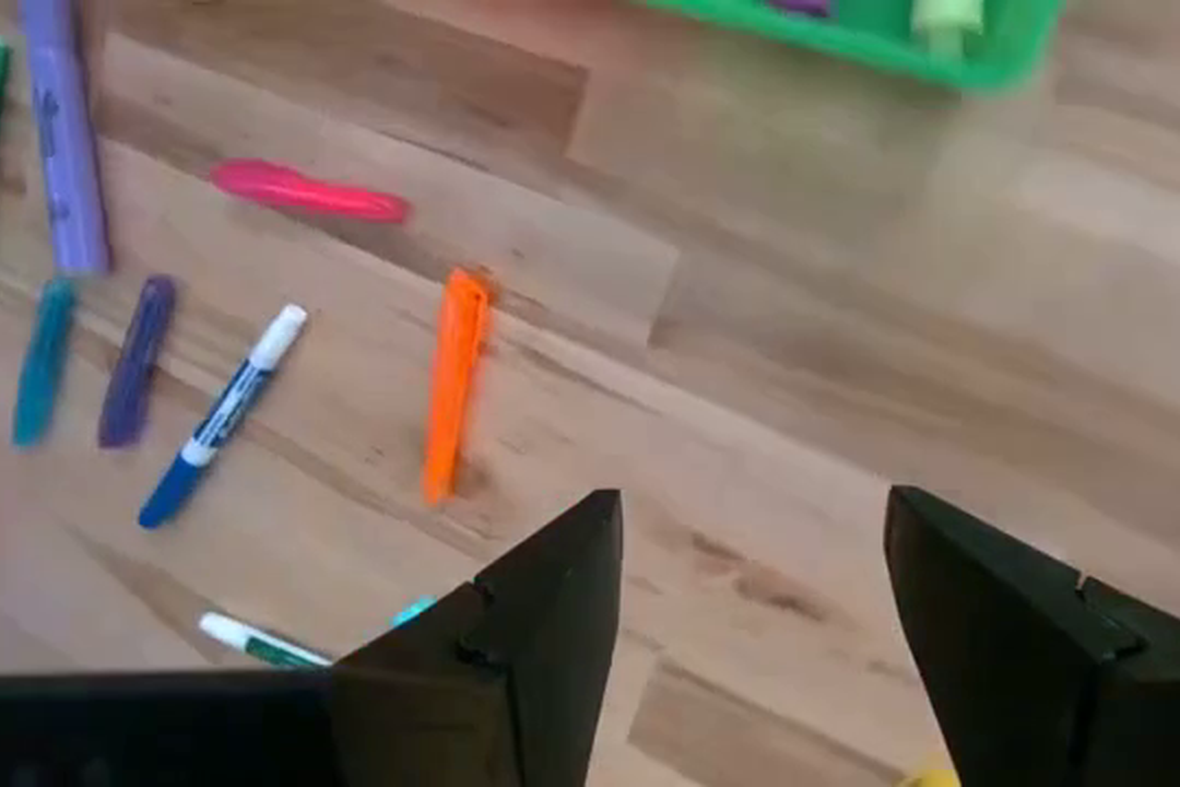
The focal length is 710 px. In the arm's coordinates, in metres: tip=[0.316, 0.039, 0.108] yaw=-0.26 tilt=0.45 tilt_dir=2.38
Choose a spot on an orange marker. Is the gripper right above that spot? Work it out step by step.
Orange marker: at (466, 294)
Spot straight below the gripper: (877, 400)
Gap right in the picture ≈ -0.142 m
Gap up in the picture ≈ 0.032 m
Picture right, in the arm's axes = (cos(yaw), sin(yaw)) = (cos(-0.26), sin(-0.26)) = (0.966, -0.257)
Picture up, in the arm's axes = (-sin(yaw), cos(yaw)) = (0.257, 0.966)
Move = gap right * picture right + gap up * picture up = -0.142 * (0.966, -0.257) + 0.032 * (0.257, 0.966) = (-0.129, 0.067) m
New position = tip + move = (0.316, 0.039) + (-0.129, 0.067) = (0.187, 0.106) m
Distance to move = sqrt((-0.129)^2 + 0.067^2) = 0.145 m
Lined up (within 0.02 m)? 0.145 >= 0.02, so no
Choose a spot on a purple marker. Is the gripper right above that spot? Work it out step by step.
Purple marker: at (66, 75)
Spot straight below the gripper: (877, 400)
Gap right in the picture ≈ -0.334 m
Gap up in the picture ≈ 0.123 m
Picture right, in the arm's axes = (cos(yaw), sin(yaw)) = (cos(-0.26), sin(-0.26)) = (0.966, -0.257)
Picture up, in the arm's axes = (-sin(yaw), cos(yaw)) = (0.257, 0.966)
Move = gap right * picture right + gap up * picture up = -0.334 * (0.966, -0.257) + 0.123 * (0.257, 0.966) = (-0.291, 0.205) m
New position = tip + move = (0.316, 0.039) + (-0.291, 0.205) = (0.025, 0.244) m
Distance to move = sqrt((-0.291)^2 + 0.205^2) = 0.356 m
Lined up (within 0.02 m)? 0.356 >= 0.02, so no
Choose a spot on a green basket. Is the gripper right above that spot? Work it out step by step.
Green basket: at (975, 75)
Spot straight below the gripper: (877, 400)
Gap right in the picture ≈ 0.026 m
Gap up in the picture ≈ 0.077 m
Picture right, in the arm's axes = (cos(yaw), sin(yaw)) = (cos(-0.26), sin(-0.26)) = (0.966, -0.257)
Picture up, in the arm's axes = (-sin(yaw), cos(yaw)) = (0.257, 0.966)
Move = gap right * picture right + gap up * picture up = 0.026 * (0.966, -0.257) + 0.077 * (0.257, 0.966) = (0.045, 0.068) m
New position = tip + move = (0.316, 0.039) + (0.045, 0.068) = (0.361, 0.107) m
Distance to move = sqrt(0.045^2 + 0.068^2) = 0.082 m
Lined up (within 0.02 m)? 0.082 >= 0.02, so no
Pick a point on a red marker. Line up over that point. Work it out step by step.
Red marker: at (261, 182)
Spot straight below the gripper: (877, 400)
Gap right in the picture ≈ -0.232 m
Gap up in the picture ≈ 0.075 m
Picture right, in the arm's axes = (cos(yaw), sin(yaw)) = (cos(-0.26), sin(-0.26)) = (0.966, -0.257)
Picture up, in the arm's axes = (-sin(yaw), cos(yaw)) = (0.257, 0.966)
Move = gap right * picture right + gap up * picture up = -0.232 * (0.966, -0.257) + 0.075 * (0.257, 0.966) = (-0.205, 0.132) m
New position = tip + move = (0.316, 0.039) + (-0.205, 0.132) = (0.111, 0.171) m
Distance to move = sqrt((-0.205)^2 + 0.132^2) = 0.244 m
Lined up to begin with (within 0.02 m)? 0.244 >= 0.02, so no
